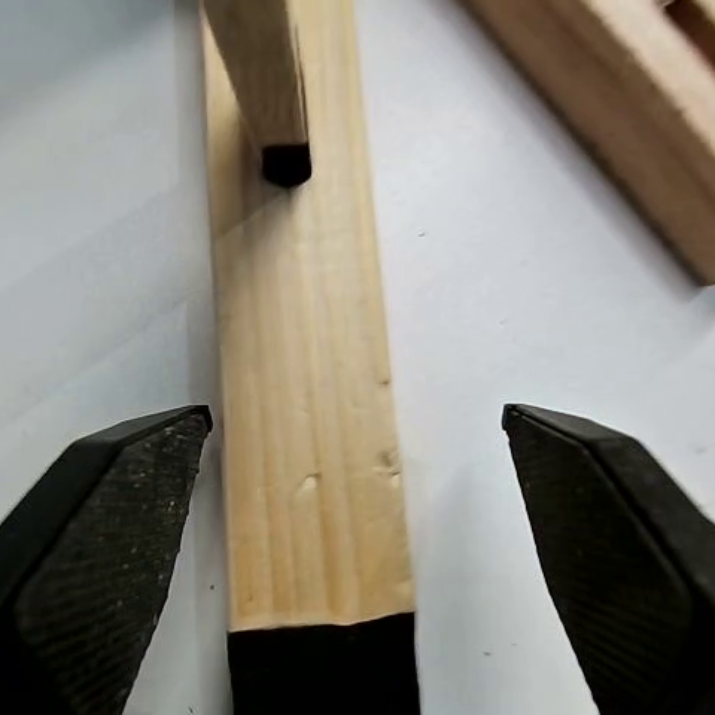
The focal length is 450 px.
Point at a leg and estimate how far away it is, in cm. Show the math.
Pixel: (307, 358)
Edge pixels: (221, 364), (386, 355)
Apparent span = sqrt((386 - 221)^2 + (364 - 355)^2) = 165 px
Actual span: about 3.5 cm
Distance from the camera = focal length * actual span / apparent span = 450 * 3.5 / 165 = 9.5 cm
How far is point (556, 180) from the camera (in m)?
0.13
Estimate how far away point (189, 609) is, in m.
0.10
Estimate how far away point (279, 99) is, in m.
0.08
